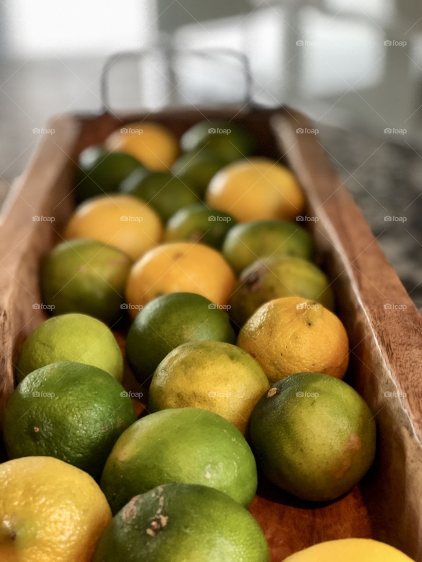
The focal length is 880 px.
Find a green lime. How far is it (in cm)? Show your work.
Pixel: (180, 457)
Edges: (107, 460), (251, 452)
Apparent size = sqrt((251 - 107)^2 + (460 - 452)^2) = 144 px
True size: about 5.8 cm
Distance = focal length * true size / apparent size = 880 * 5.8 / 144 = 35.4 cm
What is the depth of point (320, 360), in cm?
42.0
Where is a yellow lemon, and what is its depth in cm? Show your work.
Pixel: (180, 275)
Edges: (128, 279), (231, 269)
Apparent size = sqrt((231 - 128)^2 + (279 - 269)^2) = 103 px
True size: about 5.7 cm
Distance = focal length * true size / apparent size = 880 * 5.7 / 103 = 48.7 cm
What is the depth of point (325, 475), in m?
0.376
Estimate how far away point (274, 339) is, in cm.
42.1
